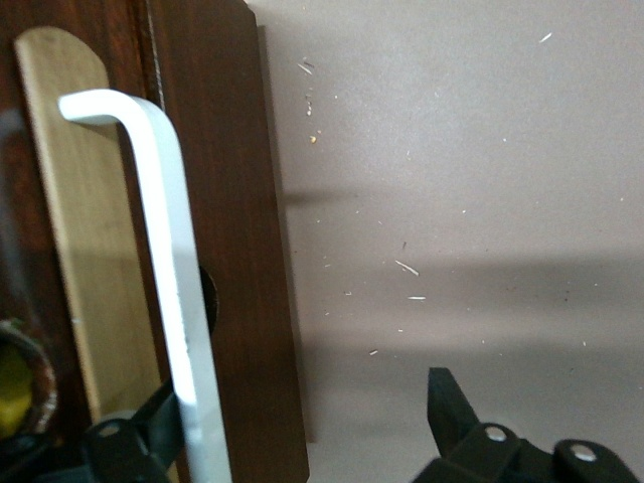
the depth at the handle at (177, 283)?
It's roughly 0.120 meters from the lens.
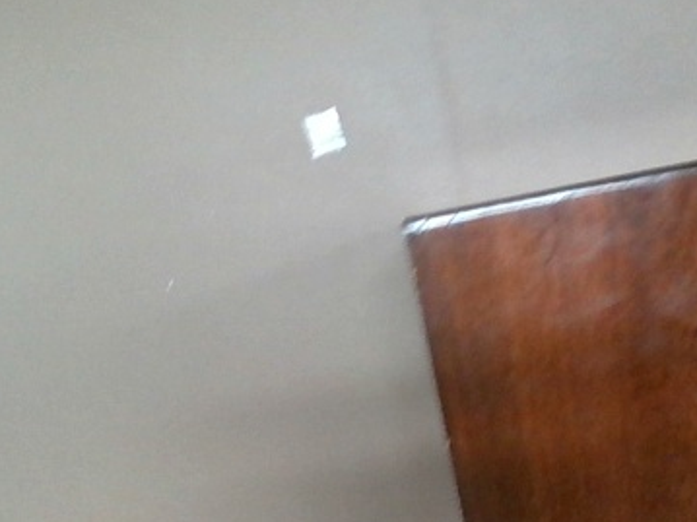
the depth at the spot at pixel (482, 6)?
It's roughly 0.553 meters from the lens.
